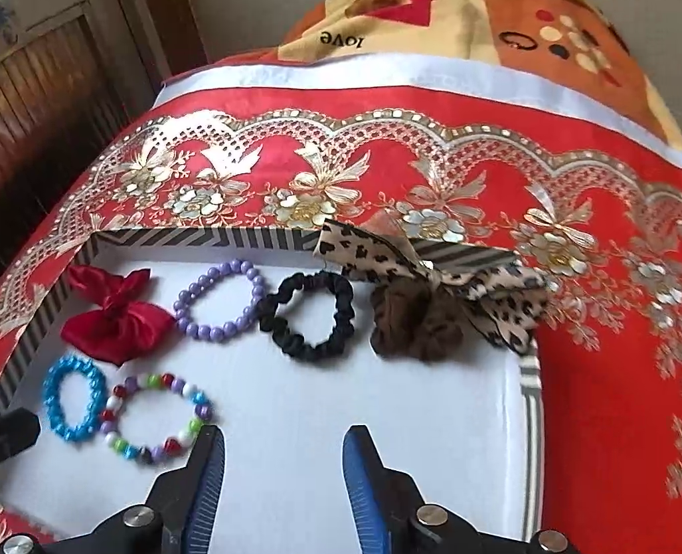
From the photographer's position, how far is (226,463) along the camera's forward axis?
200mm

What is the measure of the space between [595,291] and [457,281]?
0.136 m

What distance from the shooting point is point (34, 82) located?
1.414 feet

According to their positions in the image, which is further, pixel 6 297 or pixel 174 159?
pixel 174 159

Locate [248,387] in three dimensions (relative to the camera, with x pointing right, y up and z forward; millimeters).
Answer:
(-54, -65, 232)

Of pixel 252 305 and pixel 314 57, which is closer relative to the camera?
pixel 252 305

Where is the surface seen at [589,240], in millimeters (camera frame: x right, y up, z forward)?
(217, 39, 310)

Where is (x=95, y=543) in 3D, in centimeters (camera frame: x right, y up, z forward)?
(-4.4, -4.8, 5.3)

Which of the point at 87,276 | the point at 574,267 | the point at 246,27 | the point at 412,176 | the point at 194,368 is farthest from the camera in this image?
the point at 246,27

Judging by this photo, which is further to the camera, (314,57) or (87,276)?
(314,57)

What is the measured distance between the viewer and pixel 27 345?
0.750ft

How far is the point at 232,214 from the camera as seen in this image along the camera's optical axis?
0.351 meters

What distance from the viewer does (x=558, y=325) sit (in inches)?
10.04

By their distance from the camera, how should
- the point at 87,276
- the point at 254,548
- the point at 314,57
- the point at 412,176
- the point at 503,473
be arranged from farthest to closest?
the point at 314,57 → the point at 412,176 → the point at 87,276 → the point at 503,473 → the point at 254,548

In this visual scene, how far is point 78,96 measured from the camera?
52.3cm

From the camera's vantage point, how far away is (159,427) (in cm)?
21.5

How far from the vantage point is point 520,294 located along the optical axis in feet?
0.674

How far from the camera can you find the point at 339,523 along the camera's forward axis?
7.00 inches

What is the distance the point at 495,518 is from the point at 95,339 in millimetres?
256

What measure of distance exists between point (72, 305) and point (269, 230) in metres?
0.168

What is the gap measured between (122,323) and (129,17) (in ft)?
2.147

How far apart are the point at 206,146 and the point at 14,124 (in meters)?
0.318

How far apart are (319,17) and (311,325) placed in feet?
1.643
